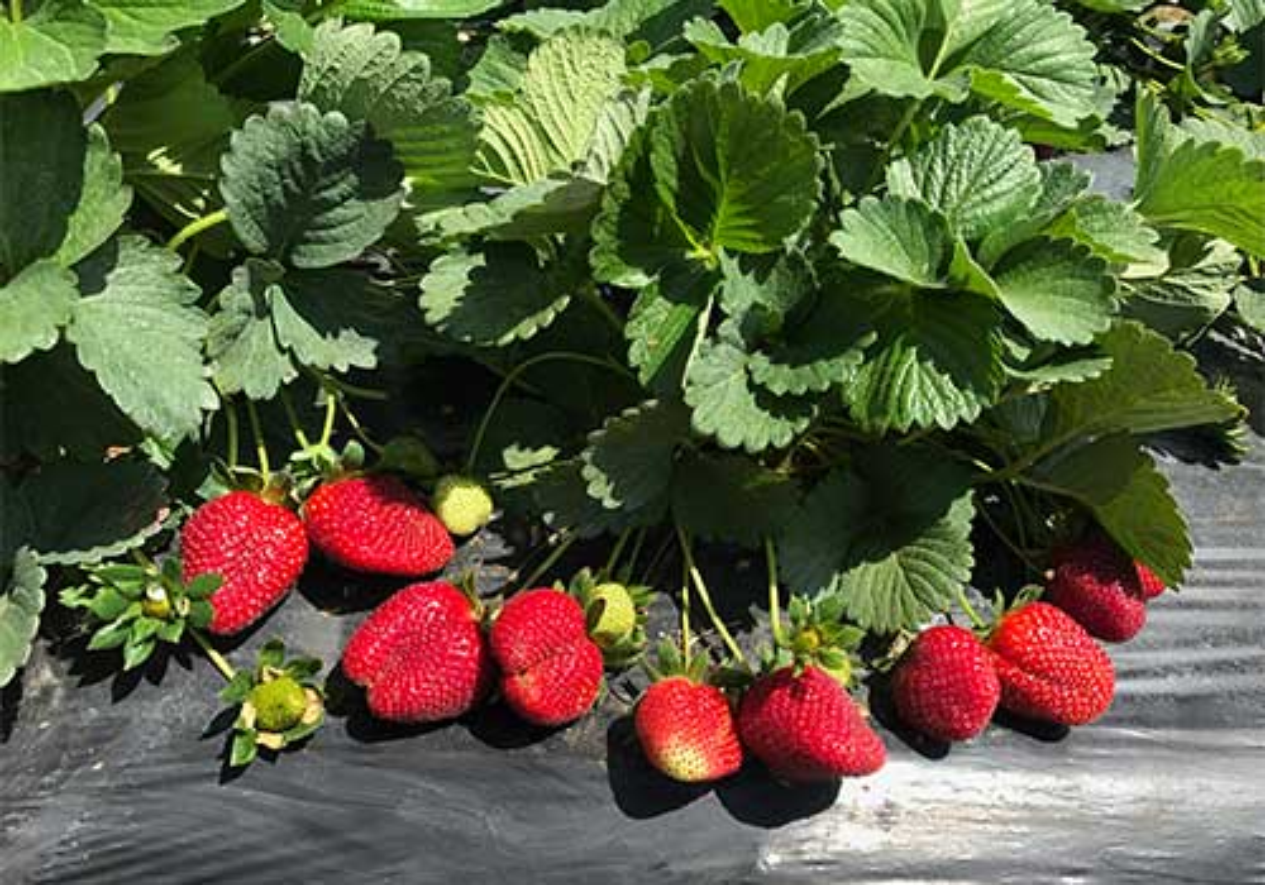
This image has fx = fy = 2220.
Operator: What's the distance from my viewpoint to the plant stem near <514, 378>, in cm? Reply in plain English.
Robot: Along the camera's viewing axis, the plant stem near <514, 378> is 71.6 cm out.
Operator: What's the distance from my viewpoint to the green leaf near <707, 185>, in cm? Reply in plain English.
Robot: Along the camera's viewing axis, the green leaf near <707, 185> is 65.2 cm out.
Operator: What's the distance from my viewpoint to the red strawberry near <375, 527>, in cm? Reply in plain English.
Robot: Along the camera's viewing axis, the red strawberry near <375, 527> is 66.6 cm out.
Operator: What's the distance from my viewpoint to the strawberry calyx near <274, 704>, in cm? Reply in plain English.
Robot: Along the camera's viewing axis, the strawberry calyx near <274, 704> is 63.1 cm out.
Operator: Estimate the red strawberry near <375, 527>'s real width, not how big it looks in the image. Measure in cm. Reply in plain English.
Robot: The real width of the red strawberry near <375, 527> is roughly 2.9 cm.
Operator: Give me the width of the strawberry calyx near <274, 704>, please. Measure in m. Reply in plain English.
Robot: The span of the strawberry calyx near <274, 704> from edge to edge is 0.028 m.
